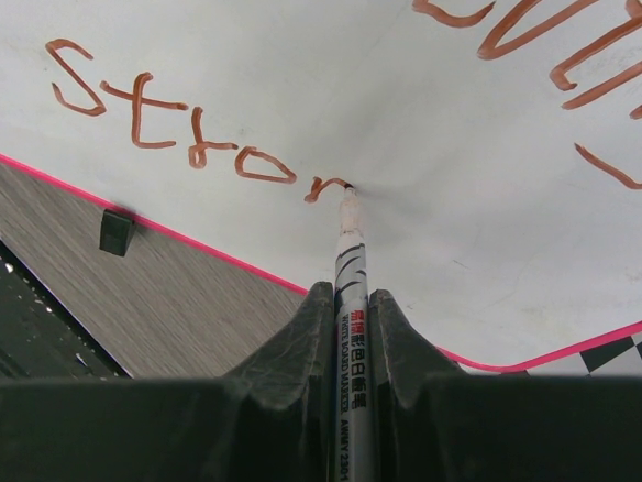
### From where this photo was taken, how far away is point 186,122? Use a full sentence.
From the viewpoint of this photo, point 186,122 is 18.3 centimeters away.

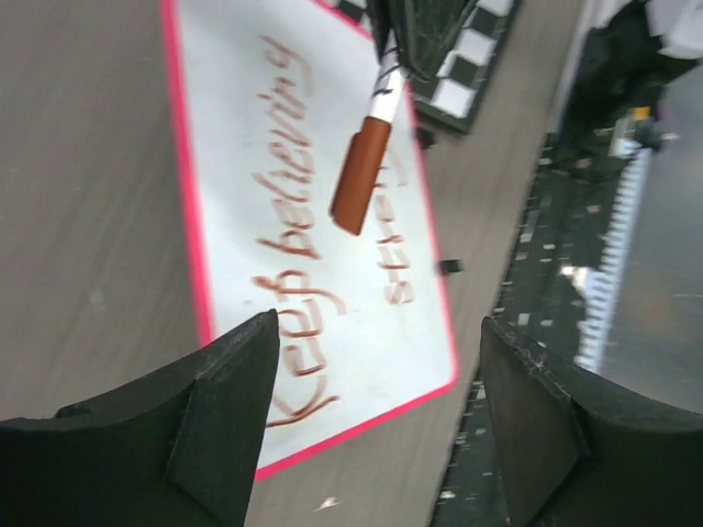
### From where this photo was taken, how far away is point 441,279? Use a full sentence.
From the viewpoint of this photo, point 441,279 is 47.8 centimeters away.

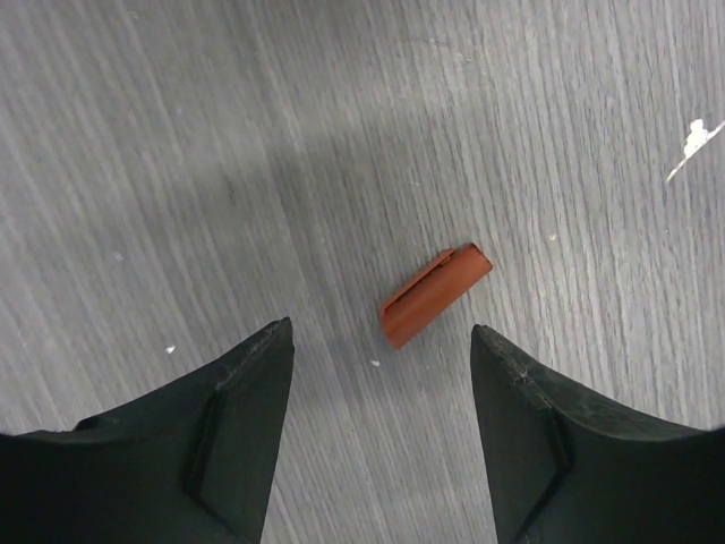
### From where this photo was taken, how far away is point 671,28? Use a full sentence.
From the viewpoint of this photo, point 671,28 is 13.9 centimeters away.

